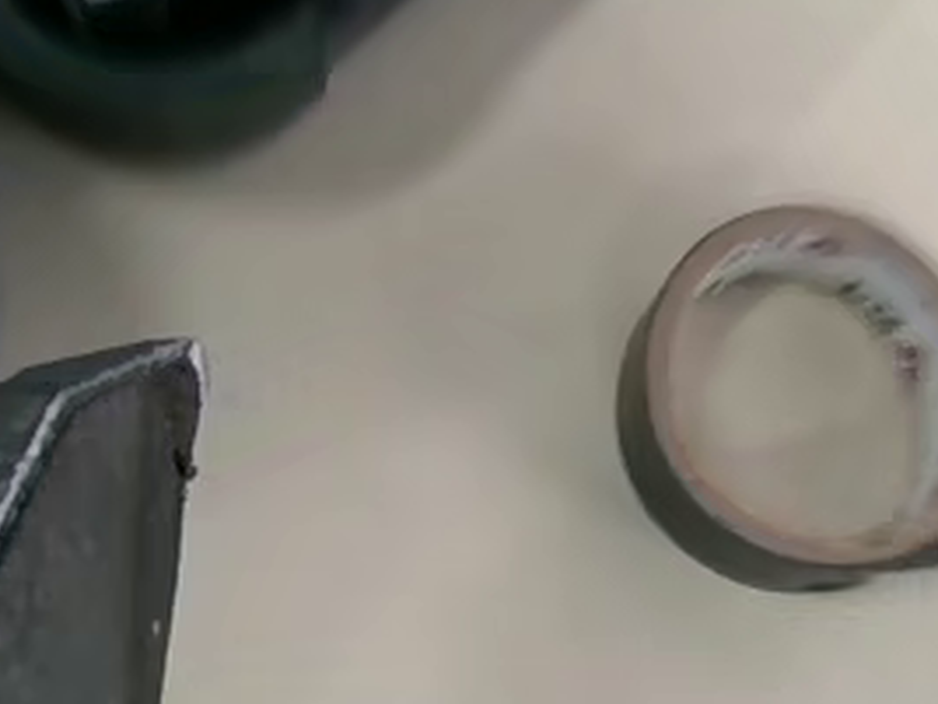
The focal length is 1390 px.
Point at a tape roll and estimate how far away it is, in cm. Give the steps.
Position in the image: (824, 250)
Edge pixels: (707, 566), (915, 254)
Size in pixels = sqrt((915 - 707)**2 + (566 - 254)**2) = 375 px
Physical size ~ 5.3 cm
Depth = focal length * physical size / size in pixels = 1390 * 5.3 / 375 = 19.6 cm
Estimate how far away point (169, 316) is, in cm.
17.7
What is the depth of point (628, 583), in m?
0.181
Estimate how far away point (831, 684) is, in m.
0.182
